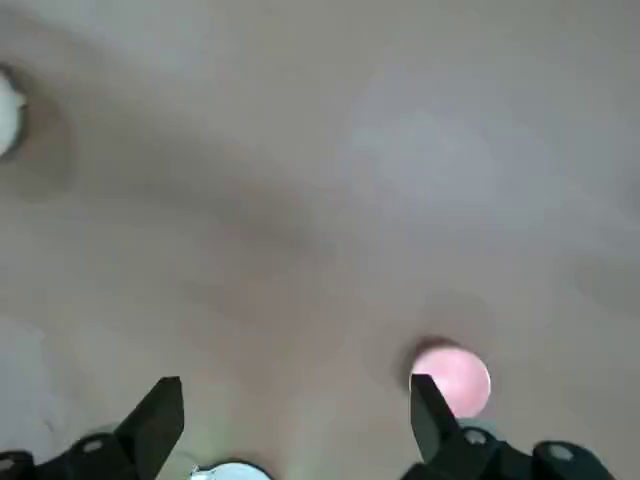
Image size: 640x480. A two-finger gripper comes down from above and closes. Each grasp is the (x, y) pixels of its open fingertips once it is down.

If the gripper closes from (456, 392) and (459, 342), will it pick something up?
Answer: No

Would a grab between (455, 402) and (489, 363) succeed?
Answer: Yes

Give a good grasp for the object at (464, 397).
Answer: [[430, 371], [486, 363]]

